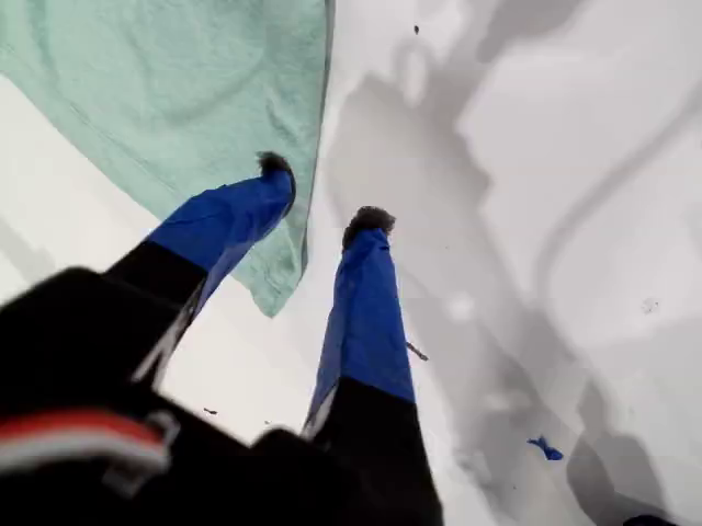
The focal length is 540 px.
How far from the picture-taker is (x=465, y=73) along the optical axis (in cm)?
19.8

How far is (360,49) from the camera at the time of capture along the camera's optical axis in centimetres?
21.1

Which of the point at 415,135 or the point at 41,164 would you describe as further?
the point at 41,164

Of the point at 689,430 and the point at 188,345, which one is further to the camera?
the point at 188,345

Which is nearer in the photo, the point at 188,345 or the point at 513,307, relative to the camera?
the point at 513,307

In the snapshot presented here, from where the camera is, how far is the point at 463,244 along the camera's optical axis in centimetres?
22.1

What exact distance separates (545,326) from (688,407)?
5.8cm

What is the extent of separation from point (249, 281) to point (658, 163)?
0.640 ft

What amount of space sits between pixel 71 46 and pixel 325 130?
15.7 centimetres

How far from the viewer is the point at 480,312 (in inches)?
8.97

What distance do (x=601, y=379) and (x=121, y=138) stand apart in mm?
266

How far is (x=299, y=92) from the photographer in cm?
23.0

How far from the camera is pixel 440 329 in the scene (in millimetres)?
240

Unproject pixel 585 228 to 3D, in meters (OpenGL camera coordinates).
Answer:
(0.087, 0.013, -0.199)

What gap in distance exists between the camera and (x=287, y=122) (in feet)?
0.787

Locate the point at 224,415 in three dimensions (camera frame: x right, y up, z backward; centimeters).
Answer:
(-7.9, -9.8, -34.4)

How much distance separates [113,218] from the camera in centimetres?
33.6
